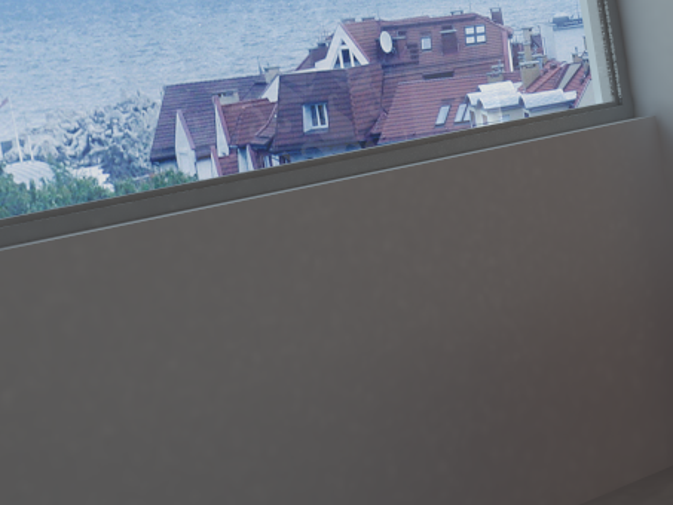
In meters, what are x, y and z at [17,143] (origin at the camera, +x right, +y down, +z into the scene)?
(-0.83, -0.29, 3.49)

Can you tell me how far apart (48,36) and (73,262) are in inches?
24.1

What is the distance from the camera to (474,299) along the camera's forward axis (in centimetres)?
410

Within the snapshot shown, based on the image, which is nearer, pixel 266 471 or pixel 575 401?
pixel 266 471

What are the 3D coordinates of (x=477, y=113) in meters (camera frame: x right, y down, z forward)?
(0.46, -0.45, 4.26)

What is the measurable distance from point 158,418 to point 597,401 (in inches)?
61.4

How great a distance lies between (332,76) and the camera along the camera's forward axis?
3.97 metres

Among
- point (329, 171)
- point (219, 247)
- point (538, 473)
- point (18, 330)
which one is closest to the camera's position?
point (18, 330)

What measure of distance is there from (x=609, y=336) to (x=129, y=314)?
170 centimetres

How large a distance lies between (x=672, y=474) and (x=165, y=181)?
2.01 m

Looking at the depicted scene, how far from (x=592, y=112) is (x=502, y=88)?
373 millimetres

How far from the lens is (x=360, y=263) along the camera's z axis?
3880 mm

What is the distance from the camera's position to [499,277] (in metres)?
4.15

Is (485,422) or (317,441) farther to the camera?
(485,422)

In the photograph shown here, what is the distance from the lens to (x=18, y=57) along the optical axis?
349 centimetres

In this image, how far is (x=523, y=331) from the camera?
13.8 ft

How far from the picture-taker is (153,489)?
3560mm

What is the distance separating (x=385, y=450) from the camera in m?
3.93

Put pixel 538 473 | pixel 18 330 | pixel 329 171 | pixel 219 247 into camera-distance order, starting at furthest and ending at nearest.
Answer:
pixel 538 473 > pixel 329 171 > pixel 219 247 > pixel 18 330

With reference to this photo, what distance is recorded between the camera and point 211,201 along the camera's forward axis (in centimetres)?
374

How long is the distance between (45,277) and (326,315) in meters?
0.83

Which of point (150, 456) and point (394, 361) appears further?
point (394, 361)

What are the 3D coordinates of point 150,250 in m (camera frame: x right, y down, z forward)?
(-0.49, -0.01, 3.54)
